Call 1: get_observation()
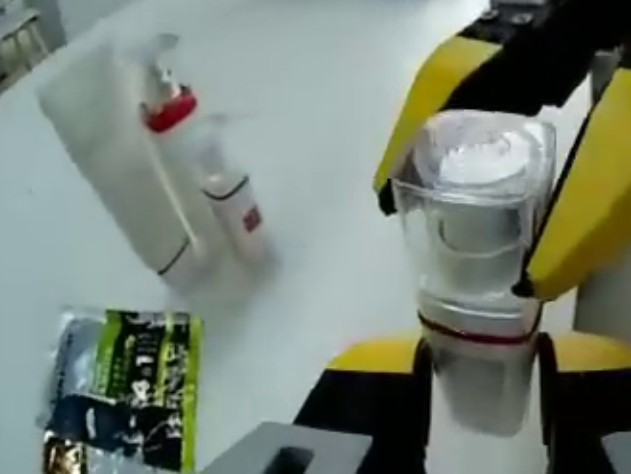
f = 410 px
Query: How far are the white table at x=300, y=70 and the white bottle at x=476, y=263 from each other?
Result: 19.6 inches.
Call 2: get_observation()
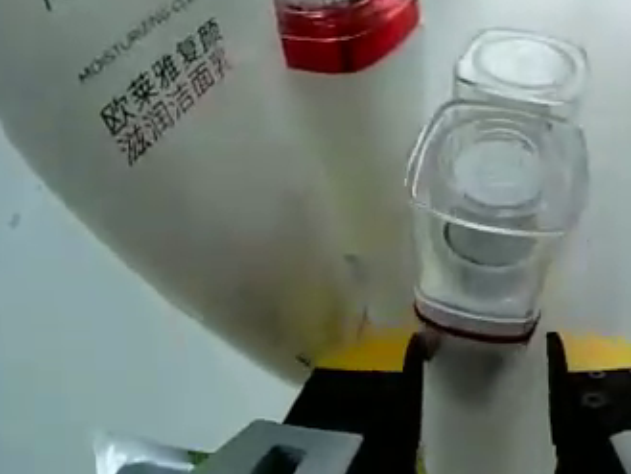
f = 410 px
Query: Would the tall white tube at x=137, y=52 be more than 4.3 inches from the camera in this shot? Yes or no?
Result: No.
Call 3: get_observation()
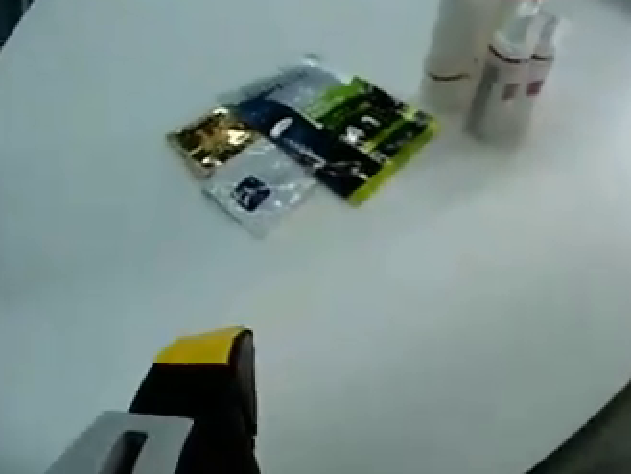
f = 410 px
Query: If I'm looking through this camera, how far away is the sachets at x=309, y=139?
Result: 12.1 inches.
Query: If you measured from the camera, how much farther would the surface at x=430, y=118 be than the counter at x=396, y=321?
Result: 4.0 inches.
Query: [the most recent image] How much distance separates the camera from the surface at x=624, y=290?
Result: 8.8 inches.
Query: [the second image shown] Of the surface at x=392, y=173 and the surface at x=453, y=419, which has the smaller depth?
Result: The surface at x=392, y=173.
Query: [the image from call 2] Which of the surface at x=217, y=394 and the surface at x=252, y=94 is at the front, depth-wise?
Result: The surface at x=252, y=94.
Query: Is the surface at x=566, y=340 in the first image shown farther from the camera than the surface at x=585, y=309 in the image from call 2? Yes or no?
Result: No.
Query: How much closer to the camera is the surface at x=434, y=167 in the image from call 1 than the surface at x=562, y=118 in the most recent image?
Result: 10.6 inches.
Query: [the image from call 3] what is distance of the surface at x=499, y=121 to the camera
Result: 11.7 inches.
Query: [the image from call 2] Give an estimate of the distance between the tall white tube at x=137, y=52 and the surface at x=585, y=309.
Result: 7.2 inches.
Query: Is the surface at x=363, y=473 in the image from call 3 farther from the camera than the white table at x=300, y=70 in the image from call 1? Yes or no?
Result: No.
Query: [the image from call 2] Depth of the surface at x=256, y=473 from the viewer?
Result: 2.6 inches.
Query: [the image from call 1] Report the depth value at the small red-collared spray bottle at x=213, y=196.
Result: 9.8 inches.
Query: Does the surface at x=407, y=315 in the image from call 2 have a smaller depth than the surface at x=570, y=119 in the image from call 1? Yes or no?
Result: Yes.
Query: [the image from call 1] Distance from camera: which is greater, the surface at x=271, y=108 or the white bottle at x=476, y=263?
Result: The surface at x=271, y=108.
